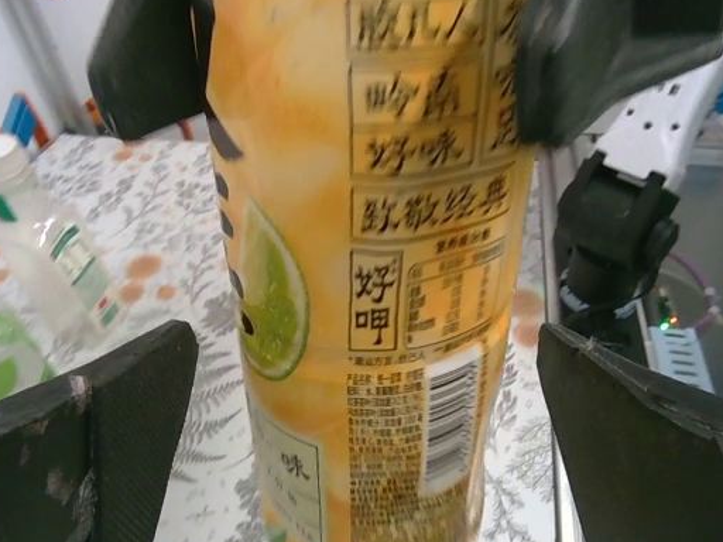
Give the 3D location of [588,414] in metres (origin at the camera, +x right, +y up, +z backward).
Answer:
(0.046, -0.029, -0.113)

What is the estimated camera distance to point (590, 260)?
477mm

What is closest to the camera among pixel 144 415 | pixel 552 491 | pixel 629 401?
pixel 629 401

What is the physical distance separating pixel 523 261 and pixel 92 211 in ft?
1.721

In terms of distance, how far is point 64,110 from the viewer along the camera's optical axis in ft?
2.852

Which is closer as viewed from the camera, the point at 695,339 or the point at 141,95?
the point at 141,95

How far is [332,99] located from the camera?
0.073 metres

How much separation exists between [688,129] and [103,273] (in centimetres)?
50.2

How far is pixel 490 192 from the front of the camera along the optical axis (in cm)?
8.7

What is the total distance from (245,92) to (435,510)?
0.094 metres

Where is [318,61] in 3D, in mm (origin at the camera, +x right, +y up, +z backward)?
(-6, 27, -71)

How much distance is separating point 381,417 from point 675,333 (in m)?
0.491

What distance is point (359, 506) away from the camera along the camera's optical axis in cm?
11.4

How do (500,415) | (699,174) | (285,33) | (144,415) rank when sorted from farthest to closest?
(699,174) → (500,415) → (144,415) → (285,33)

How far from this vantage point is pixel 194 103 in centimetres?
10.2

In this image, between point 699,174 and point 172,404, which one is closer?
point 172,404

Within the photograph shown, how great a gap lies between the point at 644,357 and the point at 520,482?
0.553 feet

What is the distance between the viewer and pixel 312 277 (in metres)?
0.089

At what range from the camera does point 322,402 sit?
101 millimetres

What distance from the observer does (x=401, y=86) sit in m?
0.072

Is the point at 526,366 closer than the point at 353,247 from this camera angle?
No

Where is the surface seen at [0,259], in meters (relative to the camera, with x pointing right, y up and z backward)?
(-0.417, 0.014, -0.632)

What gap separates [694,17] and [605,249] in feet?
1.182
